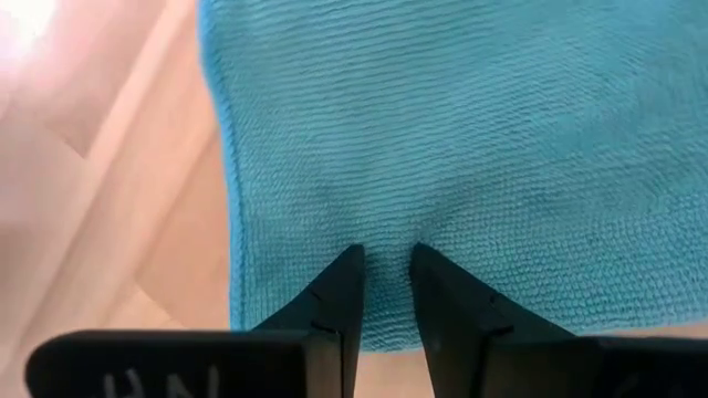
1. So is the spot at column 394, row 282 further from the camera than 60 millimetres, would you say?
Yes.
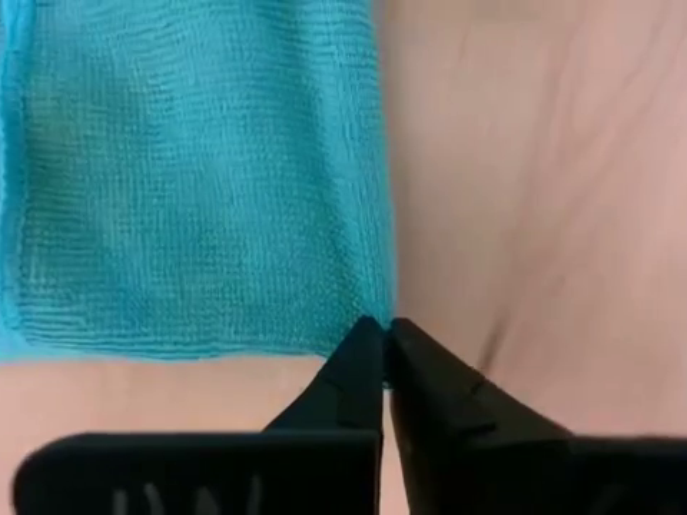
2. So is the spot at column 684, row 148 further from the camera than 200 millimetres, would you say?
No.
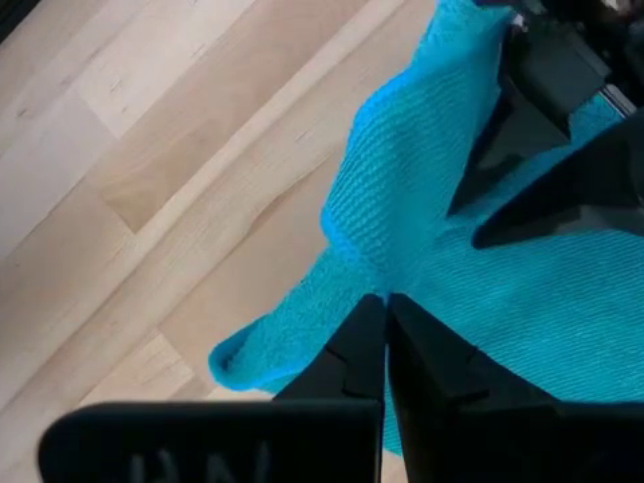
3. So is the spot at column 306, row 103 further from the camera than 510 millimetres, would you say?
No.
